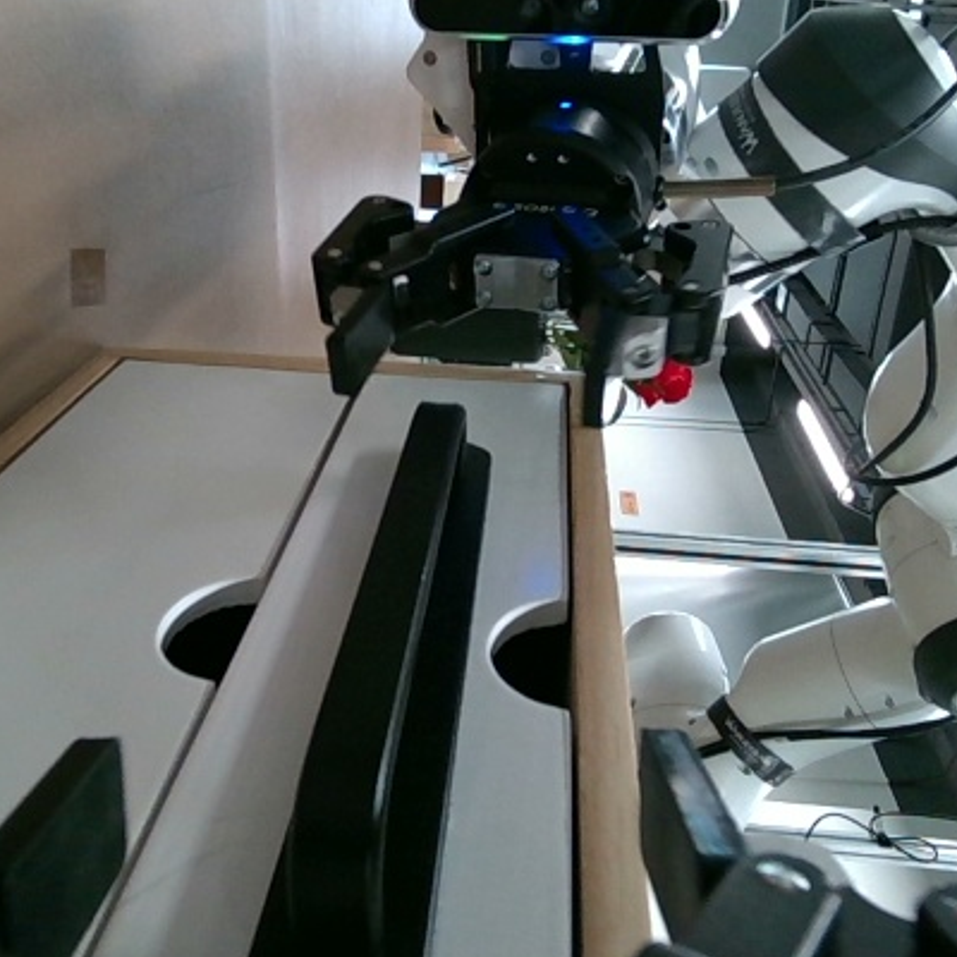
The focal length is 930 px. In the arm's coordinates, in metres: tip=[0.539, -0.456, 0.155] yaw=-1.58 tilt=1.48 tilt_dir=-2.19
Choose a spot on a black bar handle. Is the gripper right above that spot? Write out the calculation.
Black bar handle: at (391, 685)
Where the gripper would land: (380, 755)
Error right in the picture ≈ 0.014 m
Error up in the picture ≈ 0.000 m
Picture right, in the arm's axes = (cos(yaw), sin(yaw)) = (cos(-1.58), sin(-1.58)) = (-0.009, -1.000)
Picture up, in the arm's axes = (-sin(yaw), cos(yaw)) = (1.000, -0.009)
Move = error right · picture right + error up · picture up = 0.014 · (-0.009, -1.000) + 0.000 · (1.000, -0.009) = (0.000, -0.014) m
New position = tip + move = (0.539, -0.456) + (0.000, -0.014) = (0.539, -0.470) m
Distance to move = √(0.000² + (-0.014)²) = 0.014 m
Lined up (within 0.02 m)? 0.014 < 0.02, so yes
